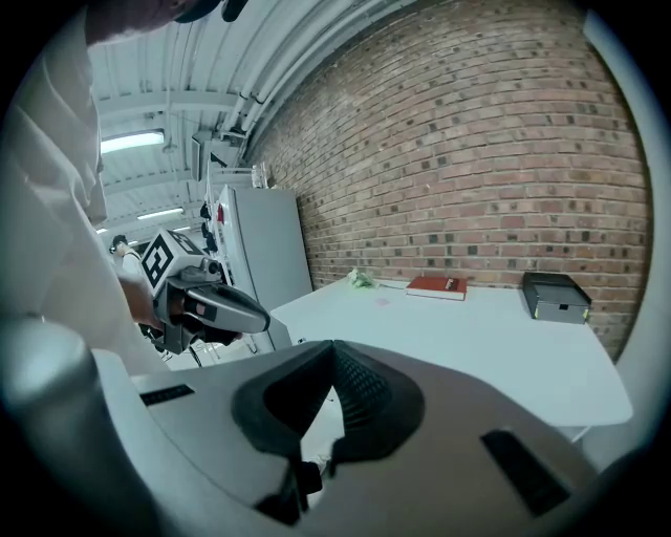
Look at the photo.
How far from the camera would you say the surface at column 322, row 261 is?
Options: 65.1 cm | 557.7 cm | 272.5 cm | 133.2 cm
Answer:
133.2 cm
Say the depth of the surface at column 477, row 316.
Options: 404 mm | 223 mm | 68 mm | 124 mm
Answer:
404 mm
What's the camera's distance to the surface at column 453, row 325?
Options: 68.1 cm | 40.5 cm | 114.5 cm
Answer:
40.5 cm
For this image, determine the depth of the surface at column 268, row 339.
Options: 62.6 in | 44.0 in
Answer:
44.0 in
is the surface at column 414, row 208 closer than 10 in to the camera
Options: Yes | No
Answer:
No
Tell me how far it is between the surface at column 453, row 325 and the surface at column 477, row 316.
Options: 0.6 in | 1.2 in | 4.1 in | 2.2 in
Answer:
4.1 in
